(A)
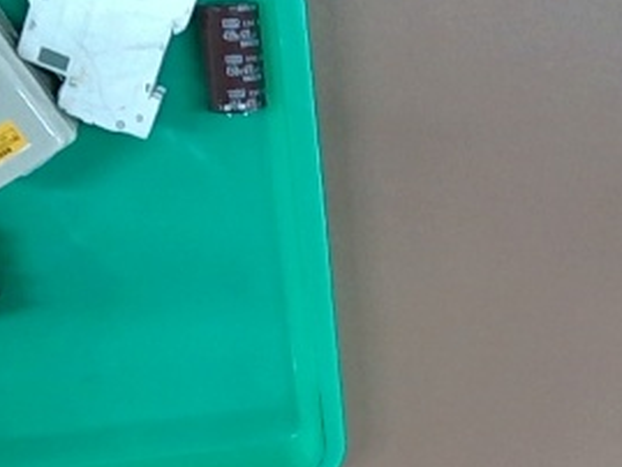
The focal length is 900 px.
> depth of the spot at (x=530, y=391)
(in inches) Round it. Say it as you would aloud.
Twenty-one inches.
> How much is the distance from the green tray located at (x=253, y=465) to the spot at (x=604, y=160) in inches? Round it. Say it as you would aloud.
Eleven inches.
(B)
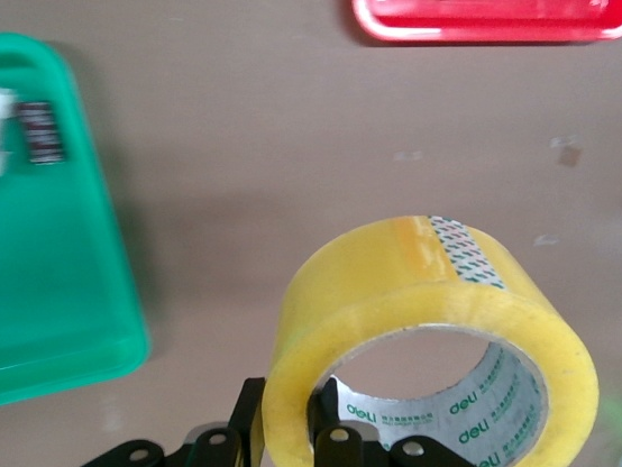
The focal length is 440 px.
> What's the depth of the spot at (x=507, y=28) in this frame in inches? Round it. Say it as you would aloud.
Eighteen inches.
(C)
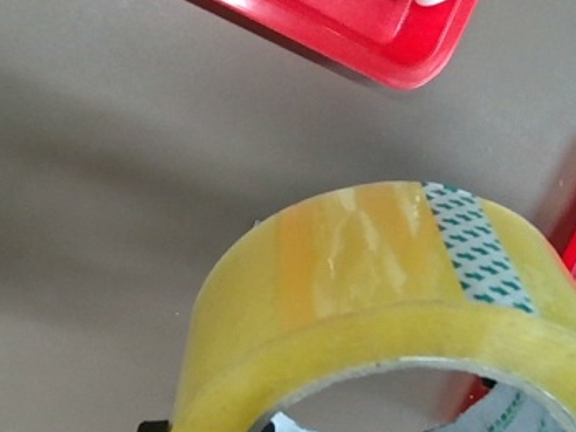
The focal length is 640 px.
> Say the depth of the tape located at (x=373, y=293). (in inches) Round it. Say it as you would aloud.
Five inches.
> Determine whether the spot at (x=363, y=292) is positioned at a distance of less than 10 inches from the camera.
Yes.
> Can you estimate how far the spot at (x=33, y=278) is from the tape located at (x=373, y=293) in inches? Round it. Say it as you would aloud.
Eleven inches.
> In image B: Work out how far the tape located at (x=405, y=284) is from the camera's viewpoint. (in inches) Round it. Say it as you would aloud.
Five inches.
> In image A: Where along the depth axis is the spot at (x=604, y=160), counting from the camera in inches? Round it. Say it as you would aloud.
Twenty inches.
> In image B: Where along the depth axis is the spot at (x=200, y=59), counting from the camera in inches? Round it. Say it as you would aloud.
Sixteen inches.
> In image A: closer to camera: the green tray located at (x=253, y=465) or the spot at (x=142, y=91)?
The spot at (x=142, y=91).
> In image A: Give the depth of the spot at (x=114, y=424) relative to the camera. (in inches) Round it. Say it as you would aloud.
Twenty-one inches.
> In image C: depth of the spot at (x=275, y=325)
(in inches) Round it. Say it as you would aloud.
Five inches.
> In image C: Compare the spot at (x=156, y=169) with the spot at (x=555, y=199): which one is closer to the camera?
The spot at (x=156, y=169).
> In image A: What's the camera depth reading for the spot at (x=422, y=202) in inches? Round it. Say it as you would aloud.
Twenty inches.
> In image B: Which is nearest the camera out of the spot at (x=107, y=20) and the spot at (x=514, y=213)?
The spot at (x=107, y=20).
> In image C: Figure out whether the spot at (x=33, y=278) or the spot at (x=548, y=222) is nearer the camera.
The spot at (x=33, y=278).
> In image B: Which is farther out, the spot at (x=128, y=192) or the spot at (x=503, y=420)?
The spot at (x=128, y=192).
